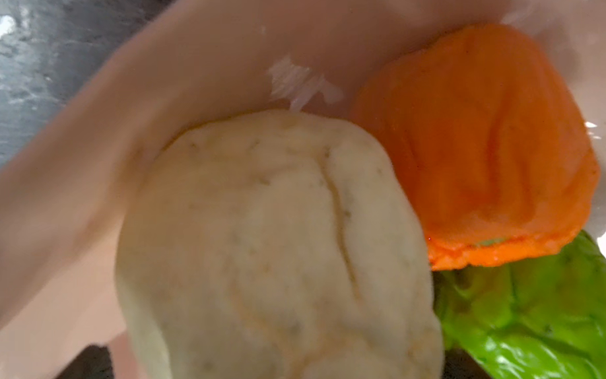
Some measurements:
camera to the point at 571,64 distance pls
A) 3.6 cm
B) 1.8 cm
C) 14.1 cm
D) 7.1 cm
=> C) 14.1 cm
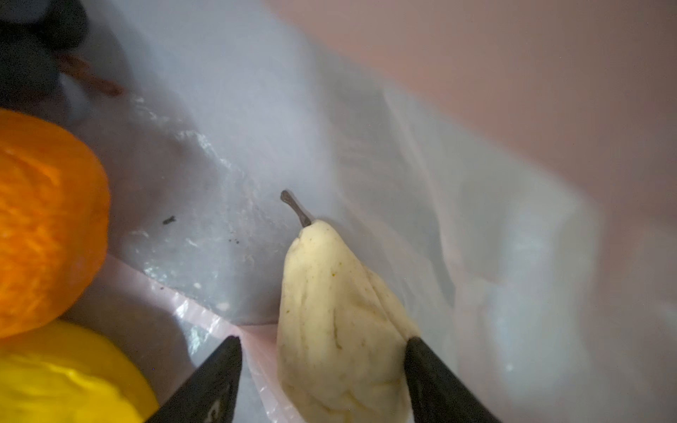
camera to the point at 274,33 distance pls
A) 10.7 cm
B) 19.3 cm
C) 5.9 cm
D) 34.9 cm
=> A) 10.7 cm
